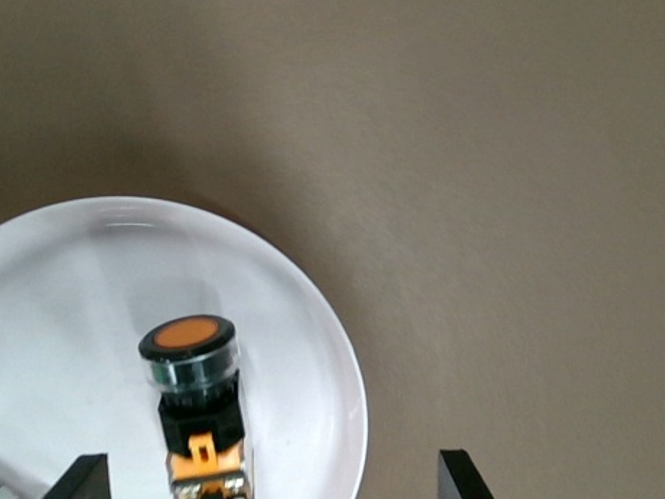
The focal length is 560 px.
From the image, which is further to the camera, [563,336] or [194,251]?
[563,336]

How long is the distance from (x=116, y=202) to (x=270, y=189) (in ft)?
0.19

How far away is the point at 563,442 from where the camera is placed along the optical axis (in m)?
0.25

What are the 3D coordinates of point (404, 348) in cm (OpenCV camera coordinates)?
(3.0, 4.2, 23.9)

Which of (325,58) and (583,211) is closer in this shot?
(325,58)

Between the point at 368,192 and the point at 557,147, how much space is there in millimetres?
81

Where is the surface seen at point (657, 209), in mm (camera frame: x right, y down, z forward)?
(139, -17, 244)

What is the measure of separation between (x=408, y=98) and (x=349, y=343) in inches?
3.94

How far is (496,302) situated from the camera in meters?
0.24

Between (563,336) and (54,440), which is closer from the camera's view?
(54,440)

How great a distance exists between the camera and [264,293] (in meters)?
0.22

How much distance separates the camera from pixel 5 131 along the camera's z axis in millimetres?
208

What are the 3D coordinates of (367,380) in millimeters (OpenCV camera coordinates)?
(15, 56, 239)

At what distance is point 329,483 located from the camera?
234 mm

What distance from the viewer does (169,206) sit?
0.20 metres

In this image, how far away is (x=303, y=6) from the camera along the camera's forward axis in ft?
0.71

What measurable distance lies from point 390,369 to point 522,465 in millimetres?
77

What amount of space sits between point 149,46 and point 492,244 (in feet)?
0.52

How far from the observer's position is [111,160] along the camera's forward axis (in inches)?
8.44

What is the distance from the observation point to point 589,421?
25.3 centimetres
